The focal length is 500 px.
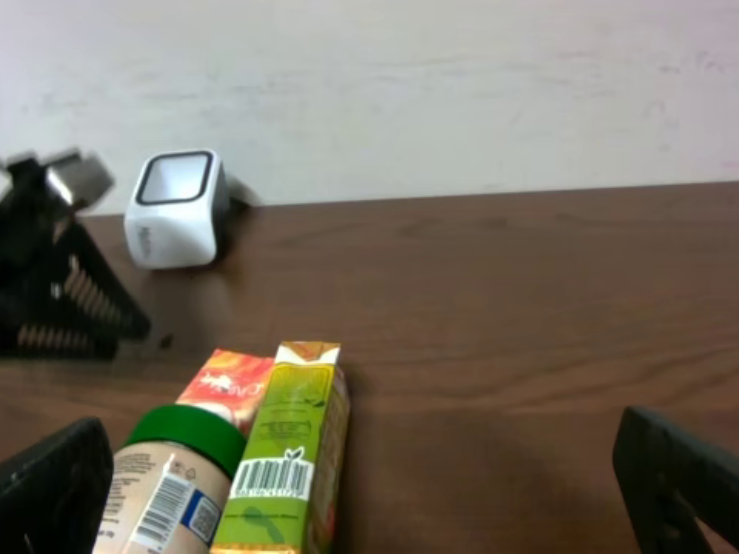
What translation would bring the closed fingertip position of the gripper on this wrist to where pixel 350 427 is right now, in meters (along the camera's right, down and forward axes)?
(-0.009, 0.059, 0.217)

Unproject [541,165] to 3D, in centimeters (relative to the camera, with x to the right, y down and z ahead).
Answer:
(20.0, -13.0, 58.7)

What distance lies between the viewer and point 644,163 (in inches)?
22.90

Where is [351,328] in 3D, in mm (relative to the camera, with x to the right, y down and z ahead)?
(-14, 41, 400)

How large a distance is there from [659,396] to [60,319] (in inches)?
14.08

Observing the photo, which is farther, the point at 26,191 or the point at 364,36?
the point at 364,36

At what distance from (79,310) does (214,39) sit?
0.372 meters

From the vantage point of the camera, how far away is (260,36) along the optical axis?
0.524 meters

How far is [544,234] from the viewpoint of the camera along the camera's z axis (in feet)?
1.676

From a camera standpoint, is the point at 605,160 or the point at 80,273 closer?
the point at 80,273

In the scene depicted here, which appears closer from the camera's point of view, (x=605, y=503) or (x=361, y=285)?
(x=605, y=503)

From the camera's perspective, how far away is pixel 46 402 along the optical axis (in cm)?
34.8

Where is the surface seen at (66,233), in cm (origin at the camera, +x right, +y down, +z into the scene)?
(-16.9, -2.4, 27.2)

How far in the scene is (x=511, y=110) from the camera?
55.5 cm

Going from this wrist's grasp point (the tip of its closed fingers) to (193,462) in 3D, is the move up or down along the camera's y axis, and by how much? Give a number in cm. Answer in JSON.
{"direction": "down", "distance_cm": 4.9}

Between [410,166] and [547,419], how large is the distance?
364 millimetres

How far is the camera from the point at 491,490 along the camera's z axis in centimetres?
26.9

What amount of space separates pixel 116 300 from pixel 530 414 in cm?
26.1

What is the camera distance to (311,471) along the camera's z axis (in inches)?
8.64

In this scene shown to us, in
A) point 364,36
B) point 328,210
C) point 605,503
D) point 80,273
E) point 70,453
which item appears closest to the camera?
point 70,453

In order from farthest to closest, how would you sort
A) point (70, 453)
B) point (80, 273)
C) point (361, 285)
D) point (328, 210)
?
point (328, 210) > point (361, 285) > point (80, 273) > point (70, 453)

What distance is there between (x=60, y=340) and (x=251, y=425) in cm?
14.2

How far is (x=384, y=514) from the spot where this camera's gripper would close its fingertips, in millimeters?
189

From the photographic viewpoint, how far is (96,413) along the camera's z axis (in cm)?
33.7

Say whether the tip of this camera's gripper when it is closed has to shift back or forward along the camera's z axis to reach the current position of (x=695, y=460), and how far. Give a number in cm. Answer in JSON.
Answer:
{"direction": "back", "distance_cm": 2.1}

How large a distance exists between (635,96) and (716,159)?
0.129 metres

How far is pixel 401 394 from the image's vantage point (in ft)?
1.092
